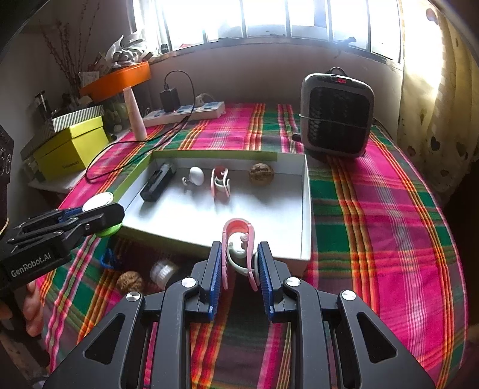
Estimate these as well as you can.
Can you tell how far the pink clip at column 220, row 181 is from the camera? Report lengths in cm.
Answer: 23.4 centimetres.
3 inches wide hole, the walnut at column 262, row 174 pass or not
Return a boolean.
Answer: True
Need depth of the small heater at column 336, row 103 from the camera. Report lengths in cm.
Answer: 21.0 centimetres.
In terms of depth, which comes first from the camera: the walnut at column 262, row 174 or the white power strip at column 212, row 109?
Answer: The walnut.
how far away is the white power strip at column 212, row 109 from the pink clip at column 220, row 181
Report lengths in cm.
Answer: 28.1 centimetres.
